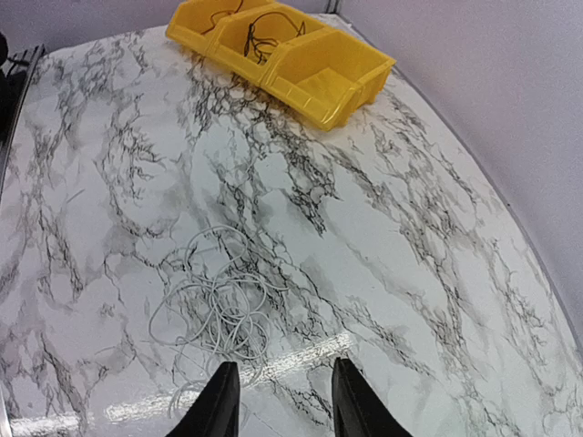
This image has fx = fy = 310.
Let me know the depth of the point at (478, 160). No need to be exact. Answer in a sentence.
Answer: The depth is 483 millimeters.
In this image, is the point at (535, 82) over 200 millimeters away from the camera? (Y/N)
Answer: Y
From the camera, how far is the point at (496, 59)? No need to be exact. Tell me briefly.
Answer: Roughly 383 millimeters.
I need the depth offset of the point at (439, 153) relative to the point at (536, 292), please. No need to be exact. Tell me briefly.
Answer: Estimated 106 millimeters.
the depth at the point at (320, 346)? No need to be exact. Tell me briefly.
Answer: Estimated at 278 millimeters.
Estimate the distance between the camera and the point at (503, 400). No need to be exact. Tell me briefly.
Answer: Close to 261 millimeters.
